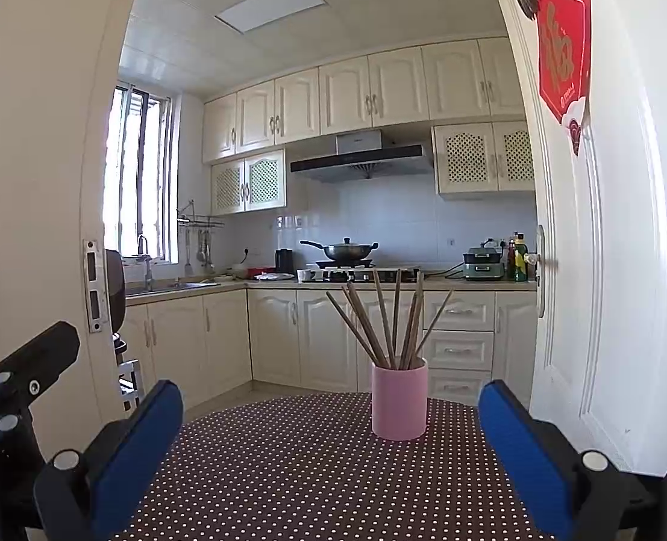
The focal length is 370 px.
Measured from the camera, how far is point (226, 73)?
2.357 m

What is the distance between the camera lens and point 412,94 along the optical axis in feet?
6.782

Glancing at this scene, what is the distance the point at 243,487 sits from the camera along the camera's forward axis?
363 mm

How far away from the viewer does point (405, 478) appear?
37.7 centimetres

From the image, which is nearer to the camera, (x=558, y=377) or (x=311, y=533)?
(x=311, y=533)

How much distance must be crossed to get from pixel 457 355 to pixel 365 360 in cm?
53.8

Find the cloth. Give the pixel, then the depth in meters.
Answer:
(319, 517), 0.314 meters

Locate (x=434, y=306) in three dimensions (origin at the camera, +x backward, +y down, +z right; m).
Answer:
(-1.947, 0.189, 0.540)

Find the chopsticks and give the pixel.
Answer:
[387,329]

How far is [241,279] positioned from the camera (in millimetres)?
2777

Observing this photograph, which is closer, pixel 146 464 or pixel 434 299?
pixel 146 464

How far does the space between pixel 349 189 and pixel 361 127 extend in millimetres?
534

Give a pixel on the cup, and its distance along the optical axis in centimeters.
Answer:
(399, 399), 47.0 centimeters

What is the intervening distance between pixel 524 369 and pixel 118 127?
2940mm

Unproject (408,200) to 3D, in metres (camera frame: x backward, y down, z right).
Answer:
(-2.463, -0.478, 0.510)

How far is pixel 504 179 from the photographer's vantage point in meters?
1.979

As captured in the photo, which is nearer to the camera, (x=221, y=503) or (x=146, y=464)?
(x=146, y=464)

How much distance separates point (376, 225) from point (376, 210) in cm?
10.5

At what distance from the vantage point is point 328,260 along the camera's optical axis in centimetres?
267.8

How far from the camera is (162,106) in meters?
2.511
